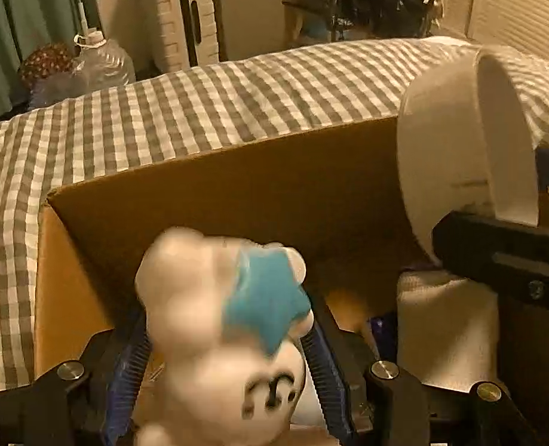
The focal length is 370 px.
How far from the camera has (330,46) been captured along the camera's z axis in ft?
1.27

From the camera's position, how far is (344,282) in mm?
224

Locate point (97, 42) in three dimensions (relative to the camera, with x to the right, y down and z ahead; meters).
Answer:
(-0.678, -0.712, 1.193)

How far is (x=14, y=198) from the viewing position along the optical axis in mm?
225

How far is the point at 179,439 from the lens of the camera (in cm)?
7.4

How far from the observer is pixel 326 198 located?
0.18 meters

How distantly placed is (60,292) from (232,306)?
0.08 meters

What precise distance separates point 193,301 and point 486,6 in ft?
9.00

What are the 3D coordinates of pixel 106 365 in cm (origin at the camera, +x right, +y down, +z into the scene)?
(-3.8, 3.4, 7.5)

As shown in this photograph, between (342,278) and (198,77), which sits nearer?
(342,278)

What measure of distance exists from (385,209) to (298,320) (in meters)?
0.14

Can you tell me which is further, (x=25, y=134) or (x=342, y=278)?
(x=25, y=134)

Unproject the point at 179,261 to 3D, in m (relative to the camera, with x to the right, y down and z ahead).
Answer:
(-0.022, 0.009, 0.083)

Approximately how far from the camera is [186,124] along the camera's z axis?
0.29 m

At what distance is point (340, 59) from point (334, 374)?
0.34m

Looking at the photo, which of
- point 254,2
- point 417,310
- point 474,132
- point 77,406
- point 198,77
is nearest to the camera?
point 77,406

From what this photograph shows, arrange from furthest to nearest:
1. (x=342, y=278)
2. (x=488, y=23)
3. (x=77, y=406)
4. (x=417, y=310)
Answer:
(x=488, y=23)
(x=342, y=278)
(x=417, y=310)
(x=77, y=406)

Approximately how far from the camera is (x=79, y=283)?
0.456 ft

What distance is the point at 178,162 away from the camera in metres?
0.14

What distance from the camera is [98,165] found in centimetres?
26.0

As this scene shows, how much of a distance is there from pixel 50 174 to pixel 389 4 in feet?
4.01

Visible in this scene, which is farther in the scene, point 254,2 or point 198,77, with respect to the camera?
point 254,2

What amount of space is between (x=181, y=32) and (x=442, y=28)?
199.6cm
